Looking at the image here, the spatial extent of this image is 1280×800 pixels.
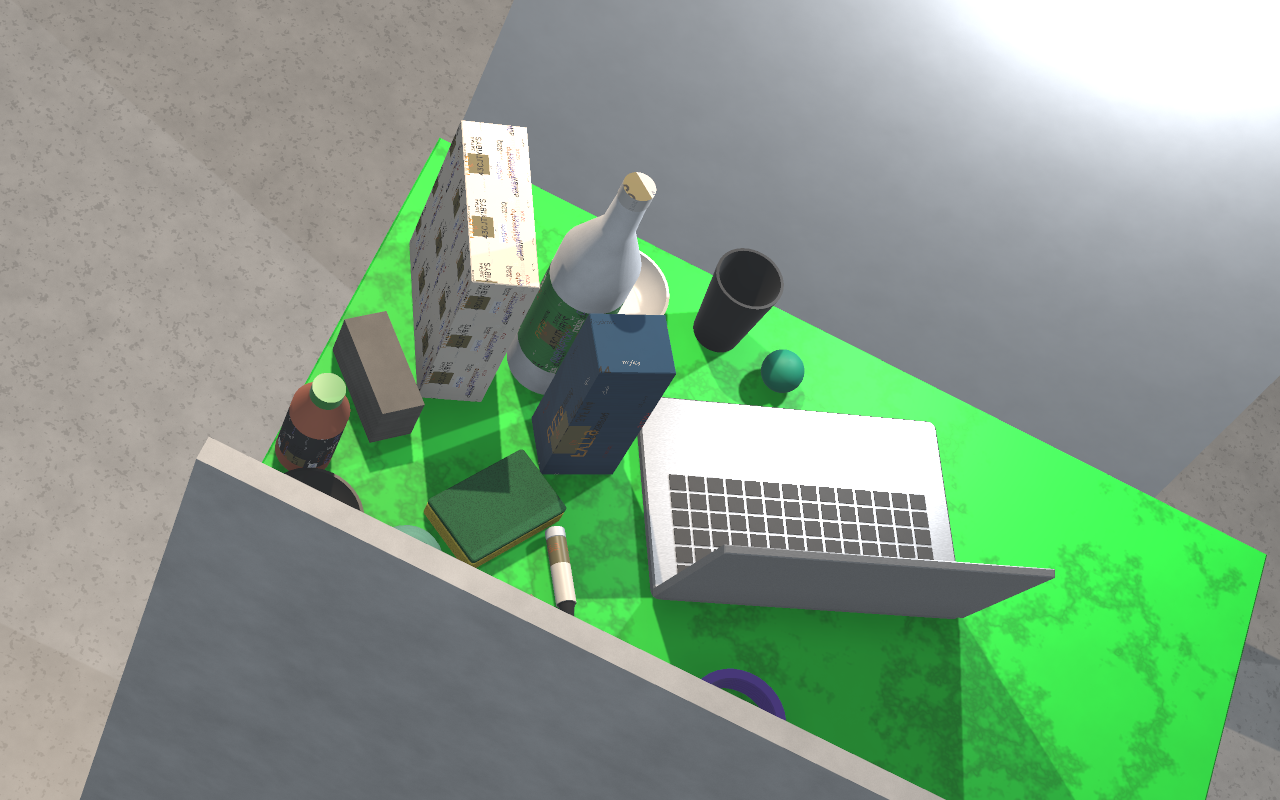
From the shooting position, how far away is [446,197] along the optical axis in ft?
7.678

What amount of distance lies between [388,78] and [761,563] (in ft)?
5.194

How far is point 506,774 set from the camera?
77.61 inches

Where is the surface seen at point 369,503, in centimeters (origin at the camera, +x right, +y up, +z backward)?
(-24.5, -9.4, -232.3)

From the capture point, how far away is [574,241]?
2282mm

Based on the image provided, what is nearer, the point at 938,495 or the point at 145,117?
the point at 938,495

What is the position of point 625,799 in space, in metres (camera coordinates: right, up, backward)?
(-0.011, -0.302, -1.935)

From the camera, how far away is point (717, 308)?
2.462 meters

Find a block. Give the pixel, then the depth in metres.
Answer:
(378, 376), 2.327 metres

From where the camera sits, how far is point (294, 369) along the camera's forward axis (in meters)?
3.331

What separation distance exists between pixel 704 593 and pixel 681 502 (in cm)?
10.8

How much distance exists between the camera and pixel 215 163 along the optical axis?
345.1 centimetres

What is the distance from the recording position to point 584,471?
2.401 meters

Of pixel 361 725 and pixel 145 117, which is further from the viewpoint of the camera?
pixel 145 117

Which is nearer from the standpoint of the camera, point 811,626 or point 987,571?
point 987,571

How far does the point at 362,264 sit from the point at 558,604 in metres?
1.220

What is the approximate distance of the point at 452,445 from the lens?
2379mm

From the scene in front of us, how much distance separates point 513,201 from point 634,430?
0.239 metres
